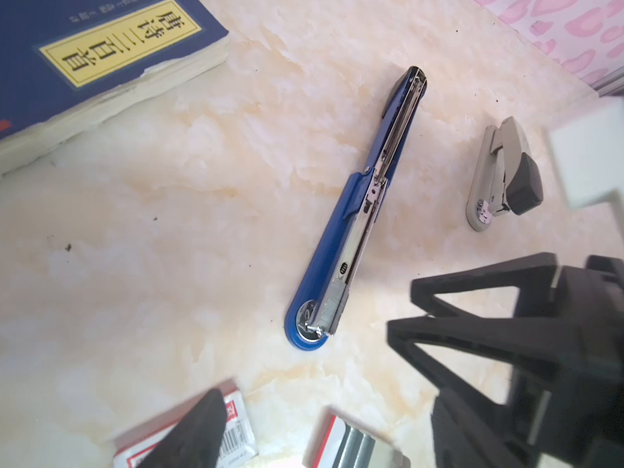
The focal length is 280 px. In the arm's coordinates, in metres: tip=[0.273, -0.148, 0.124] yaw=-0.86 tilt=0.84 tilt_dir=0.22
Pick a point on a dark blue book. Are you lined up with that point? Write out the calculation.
Dark blue book: at (44, 67)
Where the gripper would land if lowered vertically: (245, 362)
Gap right in the image ≈ -0.128 m
Gap up in the image ≈ 0.158 m
Image right, in the arm's axes = (cos(yaw), sin(yaw)) = (cos(-0.86), sin(-0.86)) = (0.652, -0.758)
Image up, in the arm's axes = (-sin(yaw), cos(yaw)) = (0.758, 0.652)
Move = gap right × image right + gap up × image up = -0.128 × (0.652, -0.758) + 0.158 × (0.758, 0.652) = (0.036, 0.200) m
New position = tip + move = (0.273, -0.148) + (0.036, 0.200) = (0.309, 0.052) m
Length of the move = √(0.036² + 0.200²) = 0.203 m
Lined up (within 0.02 m)? 0.203 ≥ 0.02, so no
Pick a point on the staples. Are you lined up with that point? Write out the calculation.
Staples: at (354, 459)
Where the gripper would land if lowered vertically: (245, 362)
Gap right in the image ≈ 0.083 m
Gap up in the image ≈ -0.069 m
Image right, in the arm's axes = (cos(yaw), sin(yaw)) = (cos(-0.86), sin(-0.86)) = (0.652, -0.758)
Image up, in the arm's axes = (-sin(yaw), cos(yaw)) = (0.758, 0.652)
Move = gap right × image right + gap up × image up = 0.083 × (0.652, -0.758) + (-0.069) × (0.758, 0.652) = (0.002, -0.108) m
New position = tip + move = (0.273, -0.148) + (0.002, -0.108) = (0.275, -0.256) m
Length of the move = √(0.002² + (-0.108)²) = 0.108 m
Lined up (within 0.02 m)? 0.108 ≥ 0.02, so no
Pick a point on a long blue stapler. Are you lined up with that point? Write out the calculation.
Long blue stapler: at (358, 206)
Where the gripper would land if lowered vertically: (245, 362)
Gap right in the image ≈ 0.078 m
Gap up in the image ≈ 0.111 m
Image right, in the arm's axes = (cos(yaw), sin(yaw)) = (cos(-0.86), sin(-0.86)) = (0.652, -0.758)
Image up, in the arm's axes = (-sin(yaw), cos(yaw)) = (0.758, 0.652)
Move = gap right × image right + gap up × image up = 0.078 × (0.652, -0.758) + 0.111 × (0.758, 0.652) = (0.135, 0.013) m
New position = tip + move = (0.273, -0.148) + (0.135, 0.013) = (0.408, -0.135) m
Length of the move = √(0.135² + 0.013²) = 0.136 m
Lined up (within 0.02 m)? 0.136 ≥ 0.02, so no
